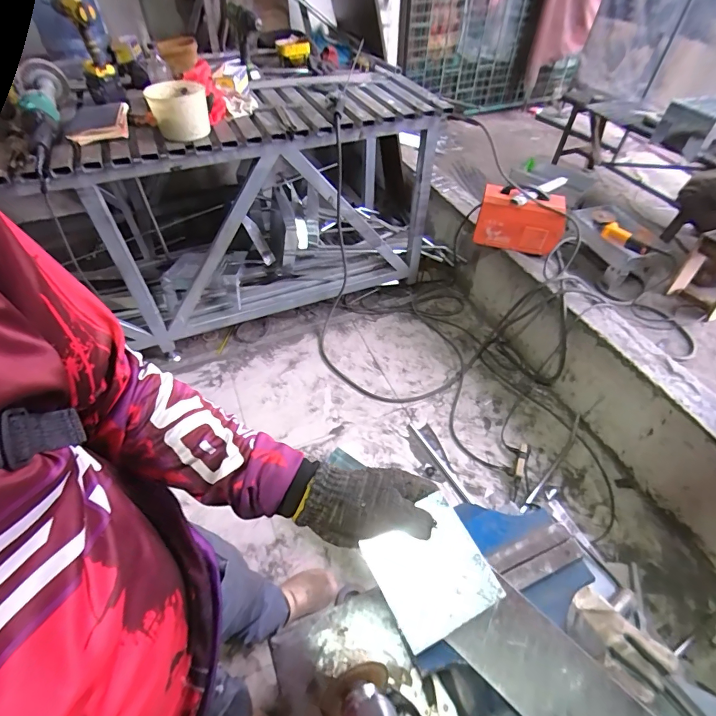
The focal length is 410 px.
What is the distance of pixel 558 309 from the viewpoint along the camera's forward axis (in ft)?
4.877

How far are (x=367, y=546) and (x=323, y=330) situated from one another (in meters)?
1.496

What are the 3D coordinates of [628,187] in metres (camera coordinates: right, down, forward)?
(1.411, -0.885, 2.123)

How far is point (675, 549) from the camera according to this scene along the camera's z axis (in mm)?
1248

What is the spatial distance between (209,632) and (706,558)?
4.779 feet

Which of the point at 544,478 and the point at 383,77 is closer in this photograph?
the point at 544,478

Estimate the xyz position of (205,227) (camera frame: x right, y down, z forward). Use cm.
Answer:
(-81.0, -69.5, 216.9)

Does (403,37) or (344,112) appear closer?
(344,112)

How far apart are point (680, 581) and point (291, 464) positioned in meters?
1.382

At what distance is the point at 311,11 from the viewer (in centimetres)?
176.7

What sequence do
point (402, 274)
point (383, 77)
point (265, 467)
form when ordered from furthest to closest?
point (402, 274) > point (383, 77) > point (265, 467)

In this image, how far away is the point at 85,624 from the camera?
0.237 meters

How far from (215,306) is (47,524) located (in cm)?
155.2

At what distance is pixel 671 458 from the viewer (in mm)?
1227

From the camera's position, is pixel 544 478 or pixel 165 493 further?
pixel 544 478

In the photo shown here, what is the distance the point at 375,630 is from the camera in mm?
695

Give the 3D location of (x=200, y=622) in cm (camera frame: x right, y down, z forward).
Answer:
(-16.6, 27.8, 42.9)

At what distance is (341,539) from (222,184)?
2.307m

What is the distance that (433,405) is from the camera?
5.290 ft

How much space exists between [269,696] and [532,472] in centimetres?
103.1

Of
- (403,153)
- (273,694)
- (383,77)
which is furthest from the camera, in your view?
(403,153)

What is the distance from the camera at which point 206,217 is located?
83.85 inches

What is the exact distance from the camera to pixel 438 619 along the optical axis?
37.7 cm
